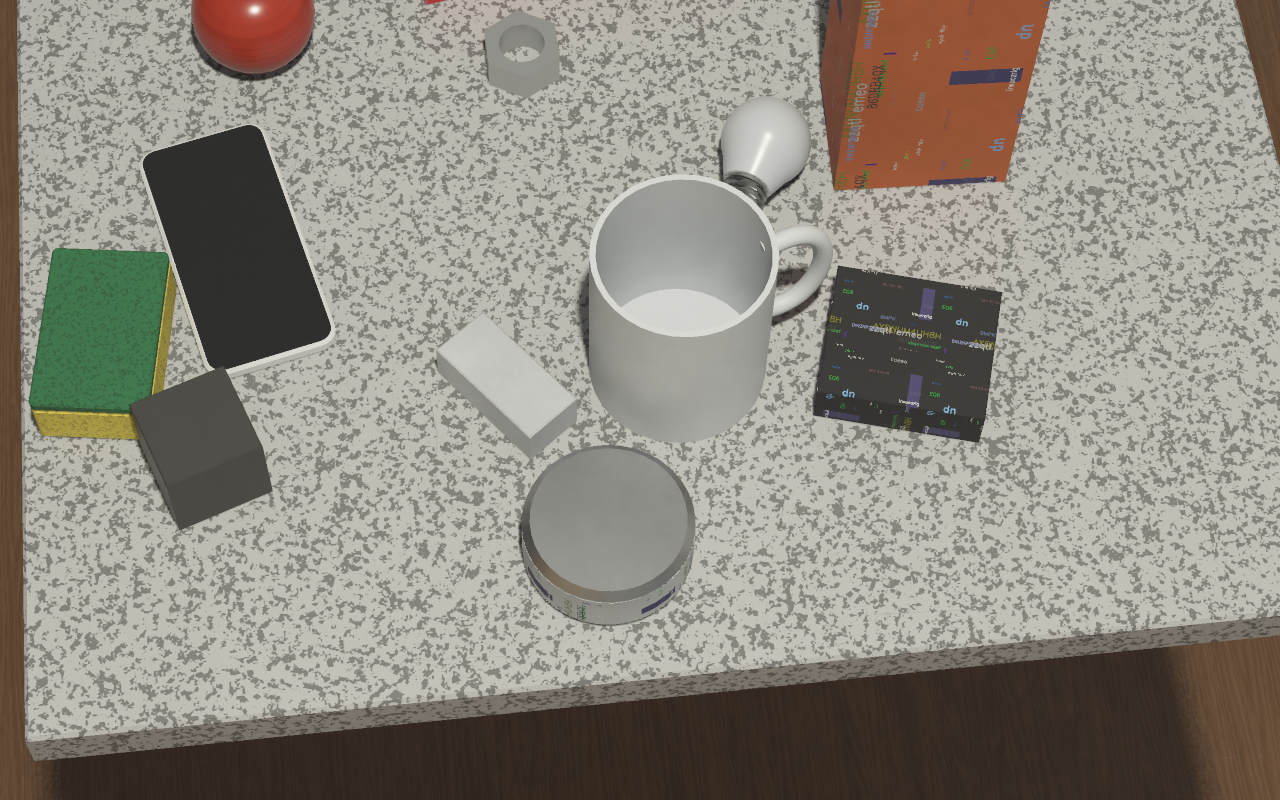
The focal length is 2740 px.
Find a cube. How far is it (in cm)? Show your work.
Location: (201, 447)
Edge pixels: (176, 385), (228, 509)
Size in the image = √((228 − 176)² + (509 − 385)²) = 134 px
True size ≈ 6.7 cm
Depth = focal length × true size / size in the image = 2740 × 6.7 / 134 = 137.0 cm
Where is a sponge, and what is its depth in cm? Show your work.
Location: (101, 340)
Edge pixels: (90, 437), (115, 250)
Size in the image = √((115 − 90)² + (437 − 250)²) = 189 px
True size ≈ 9.8 cm
Depth = focal length × true size / size in the image = 2740 × 9.8 / 189 = 142.1 cm
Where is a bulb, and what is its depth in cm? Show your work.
Location: (764, 146)
Edge pixels: (726, 120), (798, 173)
Size in the image = √((798 − 726)² + (173 − 120)²) = 89 px
True size ≈ 4.7 cm
Depth = focal length × true size / size in the image = 2740 × 4.7 / 89 = 144.7 cm
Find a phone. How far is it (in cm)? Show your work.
Location: (237, 251)
Edge pixels: (173, 271), (300, 229)
Size in the image = √((300 − 173)² + (271 − 229)²) = 134 px
True size ≈ 7.0 cm
Depth = focal length × true size / size in the image = 2740 × 7.0 / 134 = 143.1 cm
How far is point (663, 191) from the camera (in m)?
1.342
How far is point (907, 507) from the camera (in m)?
1.374
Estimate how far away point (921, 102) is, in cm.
139.3
